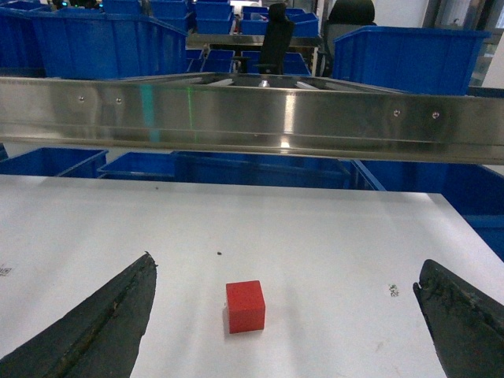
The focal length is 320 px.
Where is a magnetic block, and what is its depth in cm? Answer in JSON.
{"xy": [245, 306], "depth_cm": 29.9}
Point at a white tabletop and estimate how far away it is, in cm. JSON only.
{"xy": [315, 228], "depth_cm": 47.1}
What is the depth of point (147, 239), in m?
0.432
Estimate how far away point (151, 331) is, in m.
0.307
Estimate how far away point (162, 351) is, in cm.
28.9
